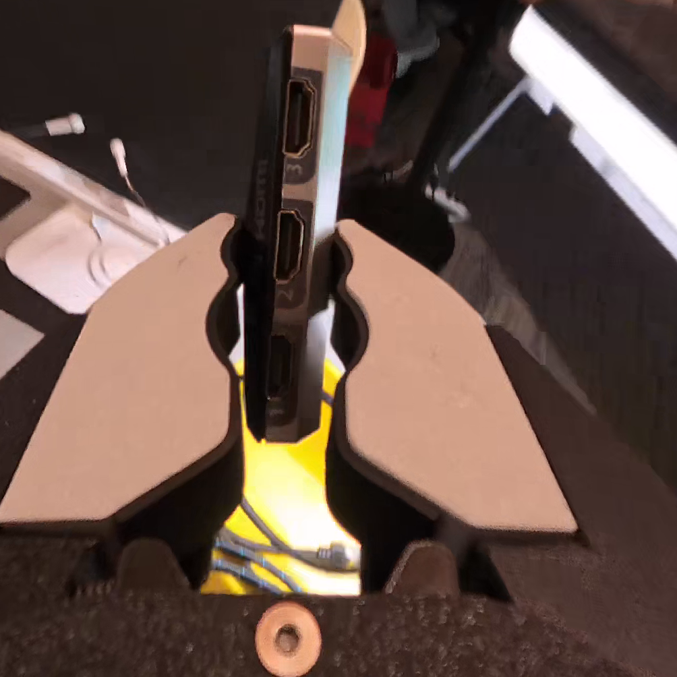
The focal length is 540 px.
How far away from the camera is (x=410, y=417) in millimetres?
80

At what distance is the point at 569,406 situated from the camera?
0.279 ft

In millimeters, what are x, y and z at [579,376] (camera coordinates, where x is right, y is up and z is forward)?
(96, -12, 236)

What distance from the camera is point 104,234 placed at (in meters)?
0.577

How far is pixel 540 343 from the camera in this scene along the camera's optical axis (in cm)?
160.0

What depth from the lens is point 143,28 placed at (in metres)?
0.345

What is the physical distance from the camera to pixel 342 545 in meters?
0.479

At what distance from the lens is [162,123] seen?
373 mm

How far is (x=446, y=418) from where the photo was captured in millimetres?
81

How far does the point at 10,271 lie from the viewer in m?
0.535

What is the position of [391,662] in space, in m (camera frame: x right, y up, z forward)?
(0.004, -0.028, 0.054)

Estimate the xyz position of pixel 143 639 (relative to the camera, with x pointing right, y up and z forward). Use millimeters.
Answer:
(-18, -26, 52)
